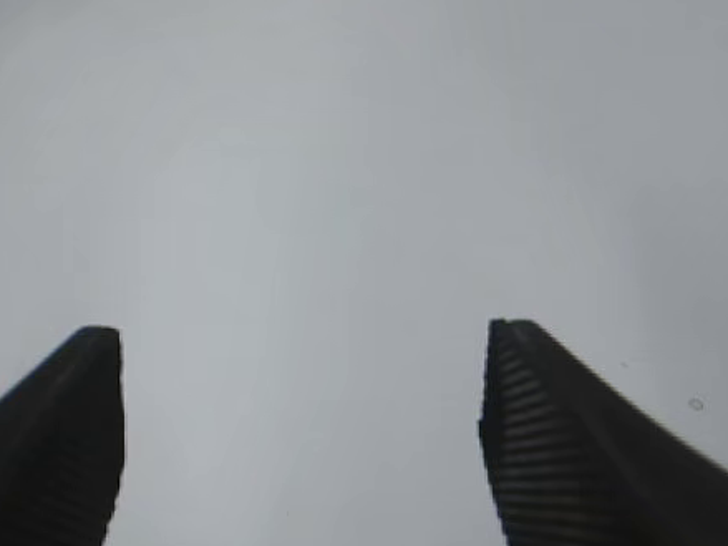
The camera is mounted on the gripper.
[INFO] the spot at pixel column 592, row 136 camera depth: 0.473 m.
[INFO] more distant: the spot at pixel column 642, row 168 or the spot at pixel column 106, row 301: The spot at pixel column 642, row 168.
[INFO] camera distance difference the spot at pixel column 106, row 37 vs the spot at pixel column 712, row 447: 0.106 m.
[INFO] range to the spot at pixel column 572, row 395: 0.097 m.
[INFO] the spot at pixel column 135, row 40 distance from lens: 0.485 m.
